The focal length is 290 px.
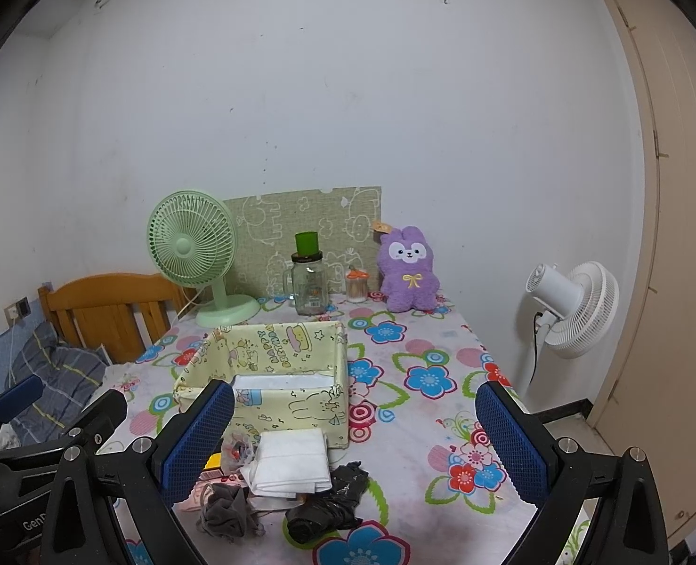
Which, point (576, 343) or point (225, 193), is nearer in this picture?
point (576, 343)

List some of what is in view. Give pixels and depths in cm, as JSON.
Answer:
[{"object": "crumpled grey sock", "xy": [228, 507], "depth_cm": 17.6}, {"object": "cotton-swab tub", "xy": [357, 286], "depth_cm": 70.4}, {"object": "folded white cloth", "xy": [294, 465], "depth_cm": 21.6}, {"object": "purple plush bunny", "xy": [409, 272], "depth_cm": 64.7}, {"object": "pale yellow cartoon-print fabric box", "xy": [272, 368], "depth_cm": 41.8}, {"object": "white floor fan", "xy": [574, 307], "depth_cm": 59.2}]

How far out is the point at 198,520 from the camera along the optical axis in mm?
192

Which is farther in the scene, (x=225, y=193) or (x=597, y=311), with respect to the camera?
(x=225, y=193)

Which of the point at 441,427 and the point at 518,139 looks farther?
the point at 518,139

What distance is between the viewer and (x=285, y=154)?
0.682 metres

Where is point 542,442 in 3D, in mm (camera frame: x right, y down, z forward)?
(57, 46, 61)

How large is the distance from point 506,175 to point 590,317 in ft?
1.462

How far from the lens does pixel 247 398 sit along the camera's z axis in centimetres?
26.5

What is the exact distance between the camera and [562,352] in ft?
1.980

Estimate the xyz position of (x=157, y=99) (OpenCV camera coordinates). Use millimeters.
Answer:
(-572, -558, 599)

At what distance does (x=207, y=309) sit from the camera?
68.1 cm

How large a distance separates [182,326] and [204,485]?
1.637 ft

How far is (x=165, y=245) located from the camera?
522 mm

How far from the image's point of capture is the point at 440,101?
63.1 cm

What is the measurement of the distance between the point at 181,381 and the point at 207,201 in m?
0.372

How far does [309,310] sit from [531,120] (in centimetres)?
83.3

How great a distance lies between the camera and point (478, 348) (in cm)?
48.0
